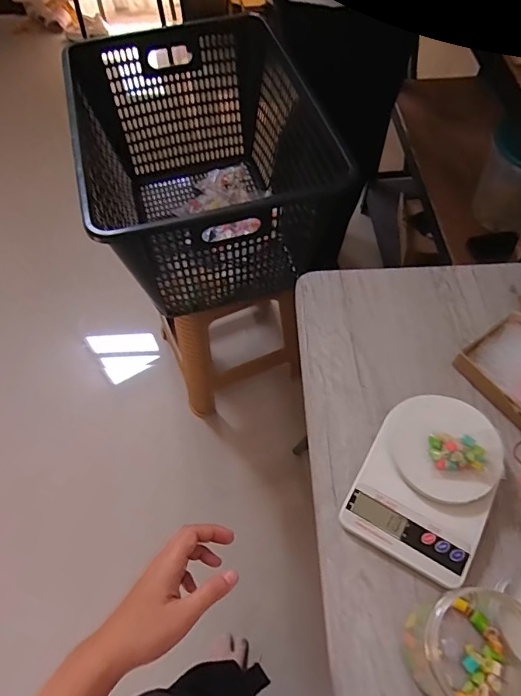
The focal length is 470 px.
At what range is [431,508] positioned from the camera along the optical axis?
47.4 cm

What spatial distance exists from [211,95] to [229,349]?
871mm

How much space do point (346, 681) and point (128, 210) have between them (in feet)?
3.180

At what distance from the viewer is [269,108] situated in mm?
1146

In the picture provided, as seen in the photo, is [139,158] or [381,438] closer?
[381,438]

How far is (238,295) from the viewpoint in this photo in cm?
97.3

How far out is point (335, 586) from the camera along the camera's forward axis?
0.464m

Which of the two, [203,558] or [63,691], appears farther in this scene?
[203,558]

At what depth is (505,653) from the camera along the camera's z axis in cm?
41.8

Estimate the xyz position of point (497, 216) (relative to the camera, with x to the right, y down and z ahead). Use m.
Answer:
(0.550, -0.304, 1.078)

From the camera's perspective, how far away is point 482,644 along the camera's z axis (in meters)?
0.427

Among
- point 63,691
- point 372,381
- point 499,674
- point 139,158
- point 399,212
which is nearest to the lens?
point 63,691

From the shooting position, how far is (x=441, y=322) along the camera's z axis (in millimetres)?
618

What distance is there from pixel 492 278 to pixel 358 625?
1.569ft

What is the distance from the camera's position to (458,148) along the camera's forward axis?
1.280 meters

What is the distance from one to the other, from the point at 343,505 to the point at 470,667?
17.1 cm

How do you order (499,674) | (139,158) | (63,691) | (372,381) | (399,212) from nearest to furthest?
1. (63,691)
2. (499,674)
3. (372,381)
4. (139,158)
5. (399,212)

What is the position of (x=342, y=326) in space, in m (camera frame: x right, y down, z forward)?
(0.109, -0.028, 0.616)

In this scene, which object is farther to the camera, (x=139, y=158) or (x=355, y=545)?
(x=139, y=158)

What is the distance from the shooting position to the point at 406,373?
1.921ft

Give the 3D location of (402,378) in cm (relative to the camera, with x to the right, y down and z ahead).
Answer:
(17.7, 3.8, 58.2)

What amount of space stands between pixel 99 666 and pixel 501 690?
1.101ft

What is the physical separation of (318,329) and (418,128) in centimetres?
100.7
